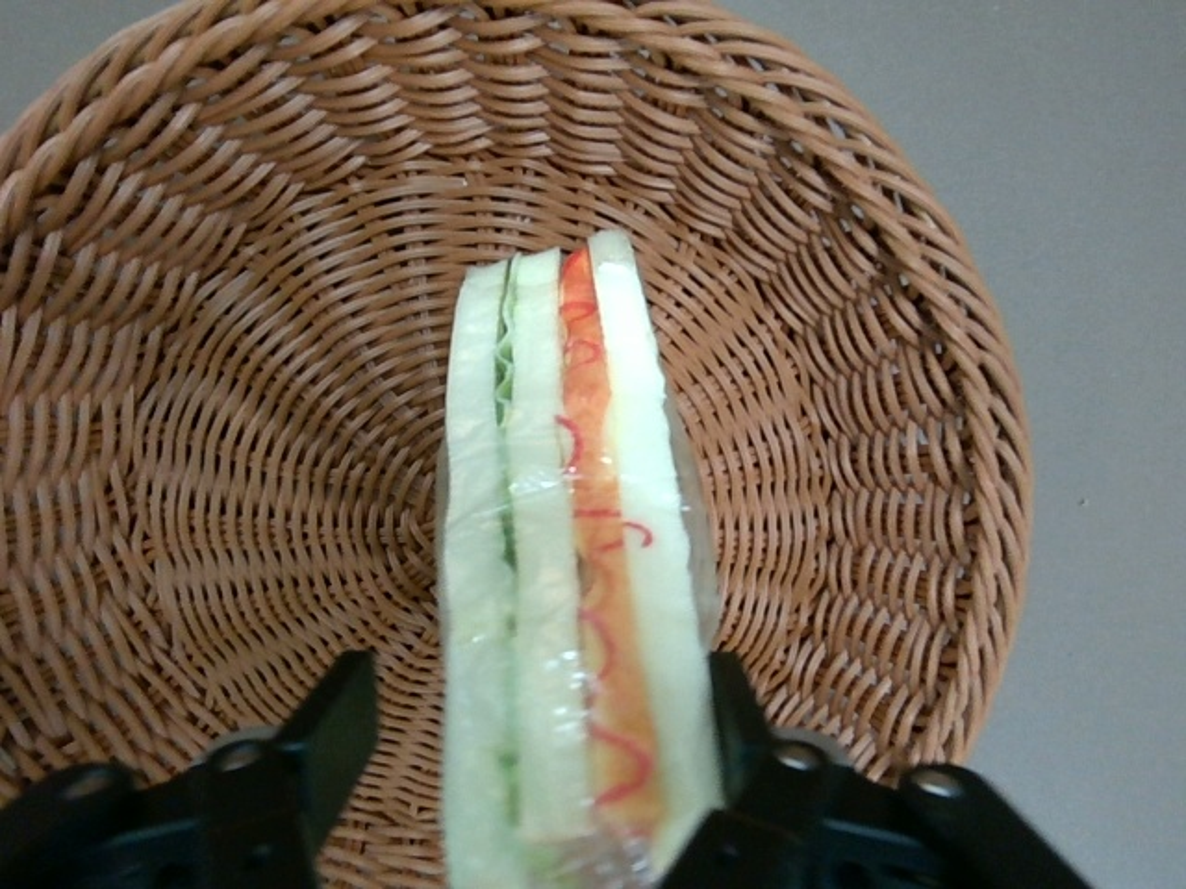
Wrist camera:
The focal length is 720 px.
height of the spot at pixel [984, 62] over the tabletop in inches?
0.0 inches

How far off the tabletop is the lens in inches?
9.2 inches

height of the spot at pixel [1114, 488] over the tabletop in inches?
0.0 inches

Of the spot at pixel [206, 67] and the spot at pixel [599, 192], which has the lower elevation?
The spot at pixel [599, 192]

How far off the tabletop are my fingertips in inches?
3.2 inches

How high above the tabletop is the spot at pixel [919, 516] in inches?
1.7 inches

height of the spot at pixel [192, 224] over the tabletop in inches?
1.0 inches

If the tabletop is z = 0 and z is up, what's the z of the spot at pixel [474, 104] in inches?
1.2 inches

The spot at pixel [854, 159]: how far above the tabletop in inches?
2.2 inches

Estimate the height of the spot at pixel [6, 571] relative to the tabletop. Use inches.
1.5 inches

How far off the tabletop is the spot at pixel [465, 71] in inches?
1.5 inches

